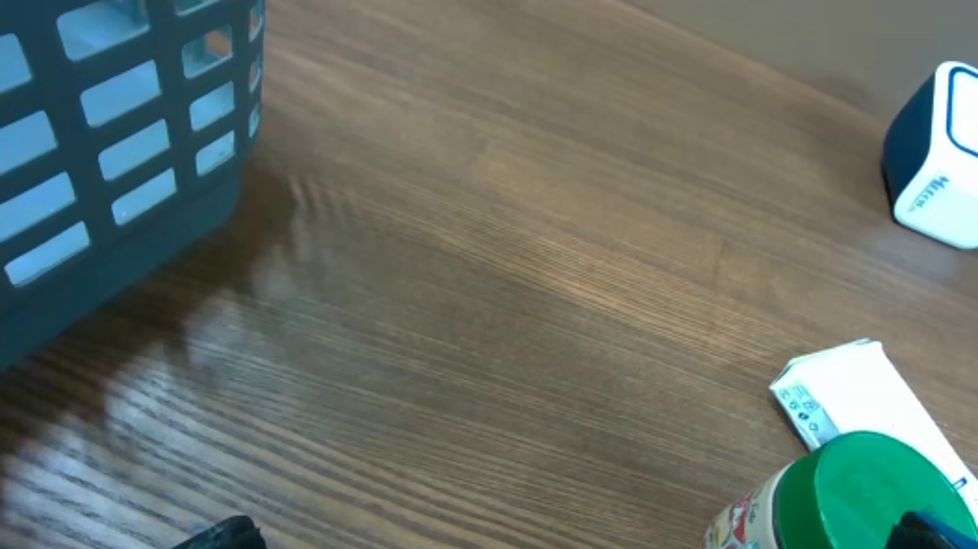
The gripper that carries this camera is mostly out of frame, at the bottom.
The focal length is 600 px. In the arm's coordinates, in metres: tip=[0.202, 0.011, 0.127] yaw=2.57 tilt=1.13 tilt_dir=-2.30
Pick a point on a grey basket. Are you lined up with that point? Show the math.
Grey basket: at (123, 76)
Where the gripper would land, going straight down: below the picture
Offset right in the picture ≈ -0.130 m
Offset up in the picture ≈ 0.137 m
Picture right, in the arm's axes = (cos(yaw), sin(yaw)) = (cos(2.57), sin(2.57)) = (-0.841, 0.541)
Picture up, in the arm's axes = (-sin(yaw), cos(yaw)) = (-0.541, -0.841)
Move = offset right · picture right + offset up · picture up = -0.130 · (-0.841, 0.541) + 0.137 · (-0.541, -0.841) = (0.035, -0.186) m
Target = tip + move = (0.202, 0.011) + (0.035, -0.186) = (0.237, -0.175) m
Distance to move = √(0.035² + (-0.186)²) = 0.189 m
Lined up (within 0.02 m)? 0.189 ≥ 0.02, so no
